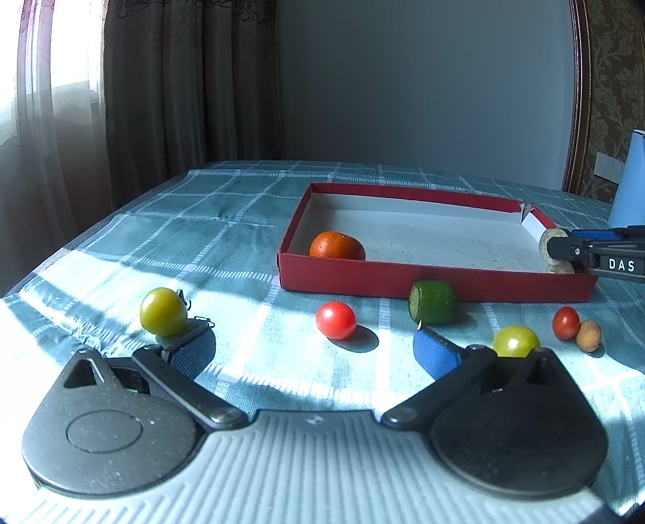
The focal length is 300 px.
In this picture, how far from the camera is pixel [322, 310]? Reply in plain English.
Maybe 20.0 centimeters.
Has pixel [306, 356] got more than 8 centimeters of space between it and the camera?
yep
Find out if pixel [125, 198] is farther than 100 centimeters from the camera
nope
Please report the distance between the lens and pixel [511, 368]. Reply in plain English.
Pixel [511, 368] sits about 8.3 centimeters away.
